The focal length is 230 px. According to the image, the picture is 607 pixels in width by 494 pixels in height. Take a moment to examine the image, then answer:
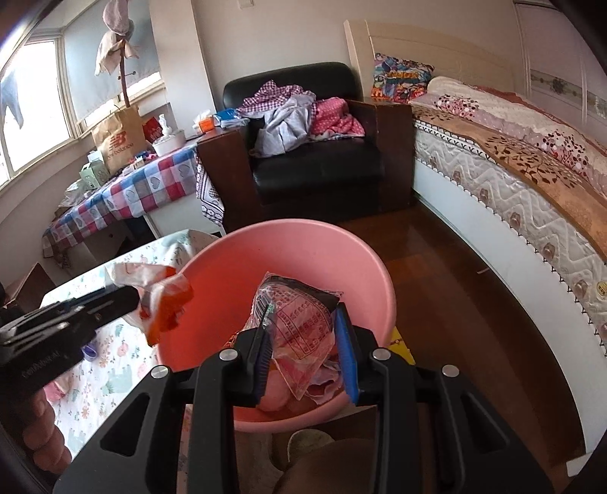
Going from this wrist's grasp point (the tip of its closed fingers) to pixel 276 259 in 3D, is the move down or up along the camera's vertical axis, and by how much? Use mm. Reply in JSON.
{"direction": "up", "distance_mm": 25}

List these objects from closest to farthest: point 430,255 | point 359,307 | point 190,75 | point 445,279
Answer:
point 359,307 < point 445,279 < point 430,255 < point 190,75

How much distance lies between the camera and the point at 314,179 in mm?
926

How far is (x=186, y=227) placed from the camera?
3.462 ft

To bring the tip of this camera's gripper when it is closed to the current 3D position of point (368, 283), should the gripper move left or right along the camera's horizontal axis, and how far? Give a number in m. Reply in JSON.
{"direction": "right", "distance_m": 0.061}

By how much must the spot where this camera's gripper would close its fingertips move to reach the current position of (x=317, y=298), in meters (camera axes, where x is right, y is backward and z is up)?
(0.006, 0.006, 0.011)

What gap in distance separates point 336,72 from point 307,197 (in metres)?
0.881

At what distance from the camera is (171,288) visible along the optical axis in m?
0.132

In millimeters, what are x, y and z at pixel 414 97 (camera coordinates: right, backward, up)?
(637, -1034, 886)

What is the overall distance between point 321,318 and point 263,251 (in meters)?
0.184

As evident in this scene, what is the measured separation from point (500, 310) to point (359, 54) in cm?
156.1

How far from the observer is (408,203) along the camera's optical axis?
1102 mm

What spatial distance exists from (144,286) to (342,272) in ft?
0.661

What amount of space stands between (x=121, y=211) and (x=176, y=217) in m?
0.305

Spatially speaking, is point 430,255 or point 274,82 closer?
point 430,255

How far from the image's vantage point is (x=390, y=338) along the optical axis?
0.484 feet

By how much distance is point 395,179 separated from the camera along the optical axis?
3.306 ft

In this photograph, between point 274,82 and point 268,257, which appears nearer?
point 268,257

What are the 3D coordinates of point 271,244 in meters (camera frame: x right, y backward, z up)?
(-0.041, -0.286, 0.008)

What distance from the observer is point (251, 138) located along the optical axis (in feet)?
3.119

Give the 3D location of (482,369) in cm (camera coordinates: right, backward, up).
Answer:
(55.2, -49.6, -36.8)

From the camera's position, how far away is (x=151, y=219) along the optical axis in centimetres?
98.7

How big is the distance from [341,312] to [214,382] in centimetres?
6.9

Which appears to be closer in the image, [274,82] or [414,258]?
[414,258]

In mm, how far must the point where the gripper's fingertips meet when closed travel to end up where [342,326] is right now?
33

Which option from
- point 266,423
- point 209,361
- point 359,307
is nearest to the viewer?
point 209,361

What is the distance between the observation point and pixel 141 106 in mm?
1106
